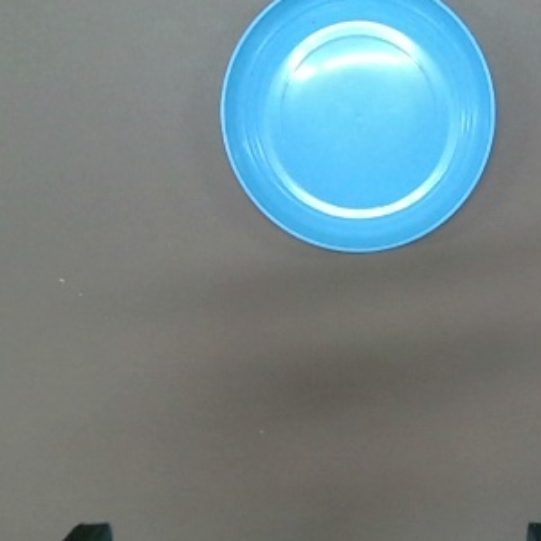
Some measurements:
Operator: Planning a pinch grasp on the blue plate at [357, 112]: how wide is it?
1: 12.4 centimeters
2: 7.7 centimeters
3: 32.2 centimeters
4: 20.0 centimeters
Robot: 4
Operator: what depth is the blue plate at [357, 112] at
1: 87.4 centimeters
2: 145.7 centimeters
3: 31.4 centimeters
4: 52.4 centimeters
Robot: 4
